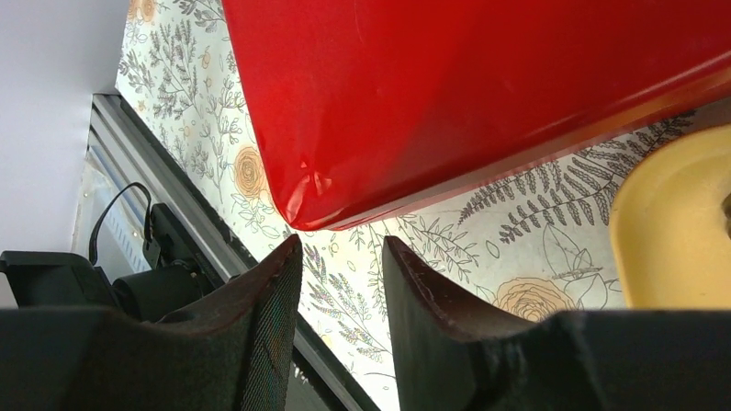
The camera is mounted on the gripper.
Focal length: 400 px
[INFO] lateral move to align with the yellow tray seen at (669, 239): 120 millimeters right
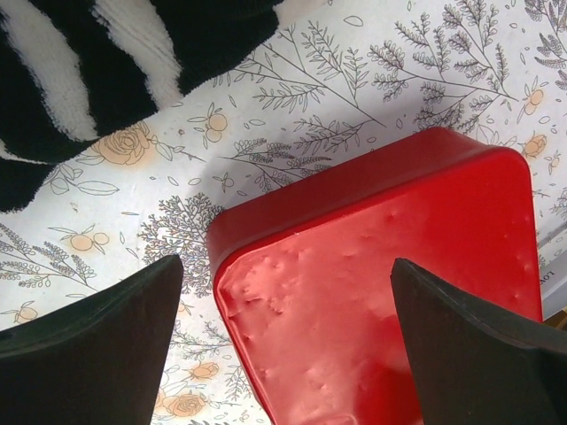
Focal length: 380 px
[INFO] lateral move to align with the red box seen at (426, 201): 70 millimeters right
